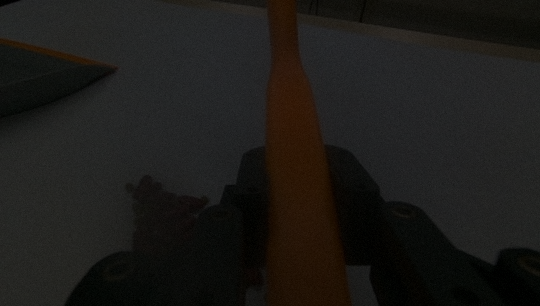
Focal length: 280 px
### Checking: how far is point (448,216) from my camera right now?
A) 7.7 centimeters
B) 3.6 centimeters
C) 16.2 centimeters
C

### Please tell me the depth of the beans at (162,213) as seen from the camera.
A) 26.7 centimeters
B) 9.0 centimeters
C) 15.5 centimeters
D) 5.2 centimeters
C

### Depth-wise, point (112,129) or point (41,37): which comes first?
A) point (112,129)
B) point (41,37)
A

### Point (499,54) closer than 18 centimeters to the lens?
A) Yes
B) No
B

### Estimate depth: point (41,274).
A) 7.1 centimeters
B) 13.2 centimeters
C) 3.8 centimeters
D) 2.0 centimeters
B

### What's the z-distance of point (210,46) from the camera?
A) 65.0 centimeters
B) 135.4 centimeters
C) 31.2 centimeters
C

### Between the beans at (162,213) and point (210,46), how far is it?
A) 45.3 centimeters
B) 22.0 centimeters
B

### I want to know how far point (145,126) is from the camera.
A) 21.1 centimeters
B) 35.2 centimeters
A

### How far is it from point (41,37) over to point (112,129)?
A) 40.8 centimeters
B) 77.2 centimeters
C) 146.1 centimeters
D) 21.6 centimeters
D

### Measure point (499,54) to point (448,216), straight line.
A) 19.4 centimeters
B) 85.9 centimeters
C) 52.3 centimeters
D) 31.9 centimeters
D

